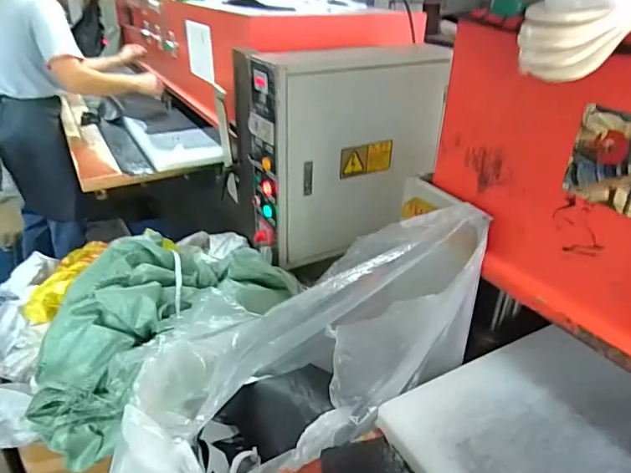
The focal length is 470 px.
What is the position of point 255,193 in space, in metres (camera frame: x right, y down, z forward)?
(-0.149, -0.107, 1.162)

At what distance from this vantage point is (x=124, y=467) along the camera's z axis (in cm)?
62.9

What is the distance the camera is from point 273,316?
0.710 m

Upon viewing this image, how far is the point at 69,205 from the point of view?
186.8cm

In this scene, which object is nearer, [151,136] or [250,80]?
[250,80]

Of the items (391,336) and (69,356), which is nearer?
(391,336)

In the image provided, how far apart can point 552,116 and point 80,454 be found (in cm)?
106.1

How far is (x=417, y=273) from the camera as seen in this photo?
704 mm

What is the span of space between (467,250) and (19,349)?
1134 millimetres

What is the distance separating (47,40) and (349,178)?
3.601 ft

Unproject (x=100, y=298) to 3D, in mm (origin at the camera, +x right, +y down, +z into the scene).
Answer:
(-468, 135, 1012)

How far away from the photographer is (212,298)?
0.800 metres

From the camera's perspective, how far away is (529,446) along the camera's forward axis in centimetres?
56.4

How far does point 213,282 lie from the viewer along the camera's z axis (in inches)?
46.95

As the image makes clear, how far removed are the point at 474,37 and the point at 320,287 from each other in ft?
1.295

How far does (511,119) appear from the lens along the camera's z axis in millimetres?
598

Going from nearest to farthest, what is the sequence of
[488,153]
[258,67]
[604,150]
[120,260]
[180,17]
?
1. [604,150]
2. [488,153]
3. [258,67]
4. [120,260]
5. [180,17]

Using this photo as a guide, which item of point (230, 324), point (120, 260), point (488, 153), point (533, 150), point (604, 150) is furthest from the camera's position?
point (120, 260)

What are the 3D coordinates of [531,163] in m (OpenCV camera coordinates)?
(0.275, -0.093, 0.594)

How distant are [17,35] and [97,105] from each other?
0.473 metres

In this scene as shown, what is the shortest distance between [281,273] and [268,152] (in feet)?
0.905

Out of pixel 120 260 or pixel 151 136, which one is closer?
pixel 120 260

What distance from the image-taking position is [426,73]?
1100 mm
